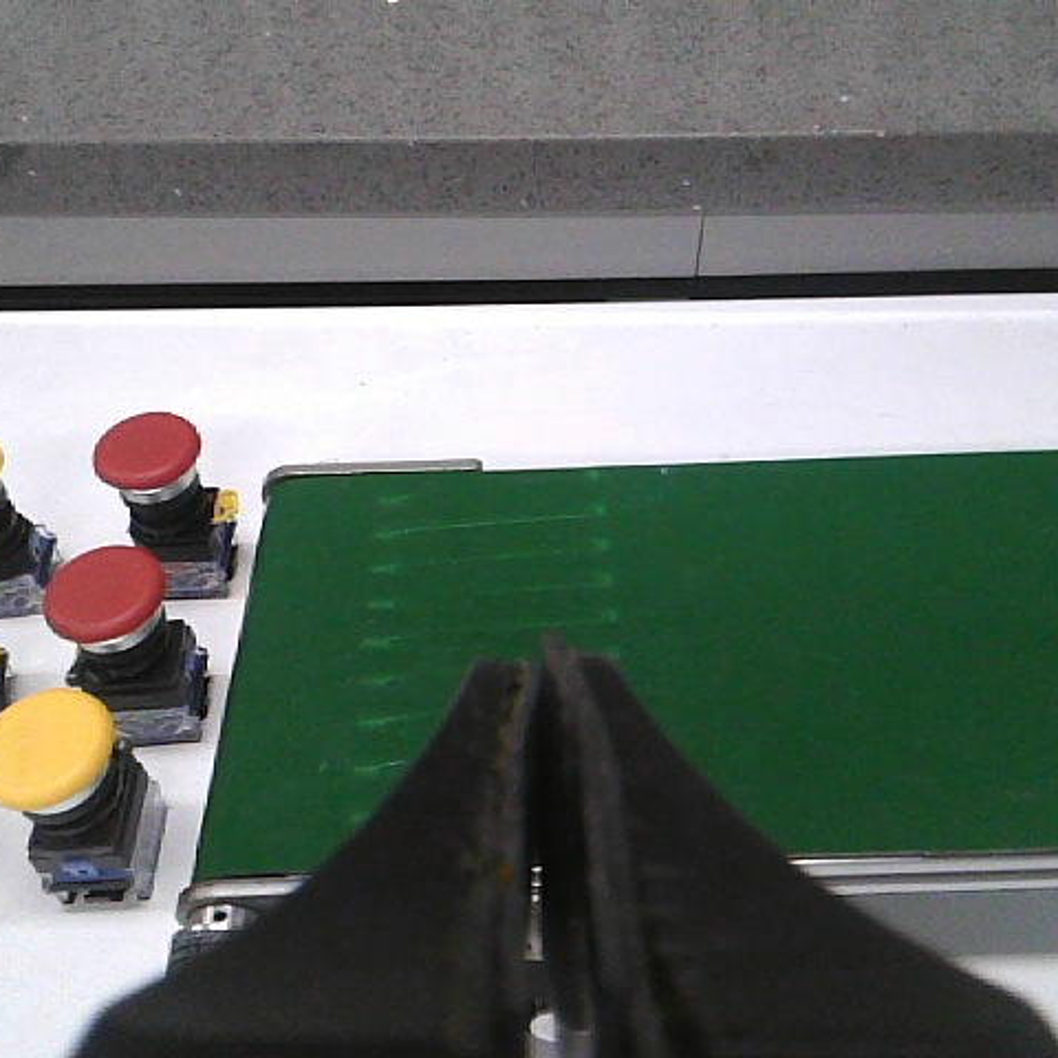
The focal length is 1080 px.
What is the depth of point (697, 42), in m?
0.56
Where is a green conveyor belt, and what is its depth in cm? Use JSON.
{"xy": [752, 640], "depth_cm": 33.8}
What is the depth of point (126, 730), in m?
0.39
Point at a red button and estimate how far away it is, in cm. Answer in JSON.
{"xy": [104, 598], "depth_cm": 34.7}
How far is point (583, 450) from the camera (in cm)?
49.5
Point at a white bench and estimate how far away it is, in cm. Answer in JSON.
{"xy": [554, 375], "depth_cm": 53.1}
